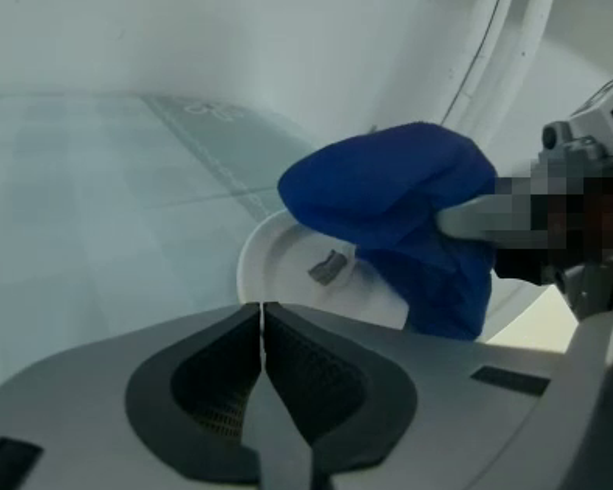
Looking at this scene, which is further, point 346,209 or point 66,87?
point 66,87

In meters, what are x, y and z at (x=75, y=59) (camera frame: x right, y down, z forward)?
(-0.369, -0.283, 0.186)

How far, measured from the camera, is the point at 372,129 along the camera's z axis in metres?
1.136

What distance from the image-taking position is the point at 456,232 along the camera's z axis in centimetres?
14.9

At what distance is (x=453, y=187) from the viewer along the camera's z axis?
0.142 metres

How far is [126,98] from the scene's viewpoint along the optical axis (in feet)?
0.900

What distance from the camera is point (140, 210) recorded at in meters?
0.170

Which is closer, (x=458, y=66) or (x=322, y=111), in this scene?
(x=322, y=111)

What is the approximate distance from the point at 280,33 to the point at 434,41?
93.2cm

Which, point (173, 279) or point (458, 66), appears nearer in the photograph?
point (173, 279)

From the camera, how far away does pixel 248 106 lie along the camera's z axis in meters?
0.520

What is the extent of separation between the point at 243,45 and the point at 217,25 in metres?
0.084

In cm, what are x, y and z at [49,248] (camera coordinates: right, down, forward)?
(-17.1, 1.4, 10.5)

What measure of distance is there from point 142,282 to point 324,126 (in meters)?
0.862

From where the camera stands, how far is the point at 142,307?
131mm

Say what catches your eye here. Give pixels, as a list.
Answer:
- small grey scrap [325,268]
- round white plate [285,254]

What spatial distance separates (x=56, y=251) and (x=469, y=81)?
1.891m

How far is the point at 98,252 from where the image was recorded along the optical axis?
12.9cm
